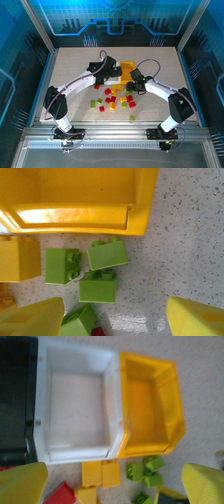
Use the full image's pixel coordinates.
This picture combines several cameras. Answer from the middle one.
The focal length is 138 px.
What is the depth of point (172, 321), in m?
0.085
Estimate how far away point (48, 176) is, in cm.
14.4
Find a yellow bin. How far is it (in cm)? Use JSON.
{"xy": [77, 217], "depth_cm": 10.8}
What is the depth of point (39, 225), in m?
0.114
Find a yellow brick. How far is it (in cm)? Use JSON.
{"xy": [19, 260], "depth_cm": 12.4}
